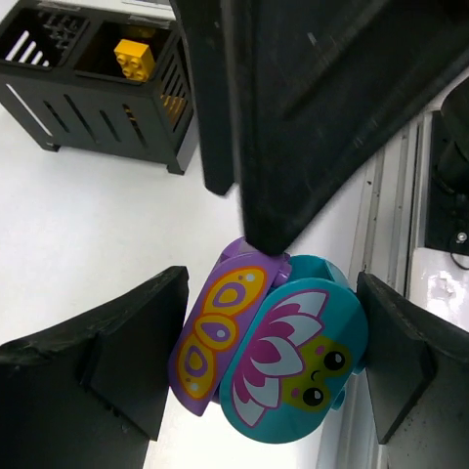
Suppose the purple brick at (219, 332) gets carried past the teal brick at (296, 371) to its far side. Would it go right or left across the image? right
If the camera were focused on the yellow lego at (132, 59), would switching to the teal brick at (296, 371) mean focusing farther away? no
Seen from the camera, is the motion left or right when the hand shifts sideways from where the purple brick at (219, 332) is to where the teal brick at (296, 371) is? right
Nudging the black bin at (91, 92) so it sits further from the image's vertical centre line means moving it which way, right or left? left
